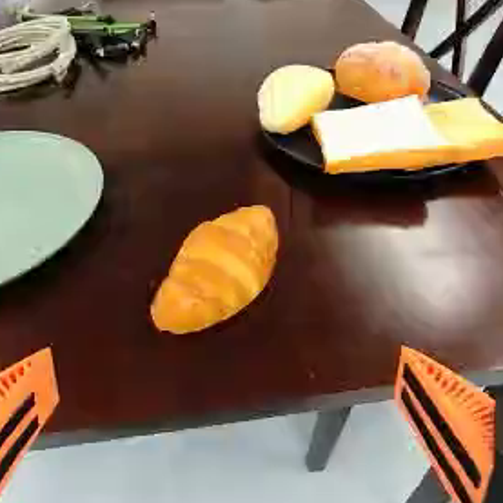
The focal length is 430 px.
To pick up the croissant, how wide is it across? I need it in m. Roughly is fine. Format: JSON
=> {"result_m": 0.07}
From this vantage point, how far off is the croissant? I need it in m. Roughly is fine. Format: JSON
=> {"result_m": 0.30}
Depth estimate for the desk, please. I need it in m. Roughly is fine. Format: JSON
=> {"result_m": 0.34}
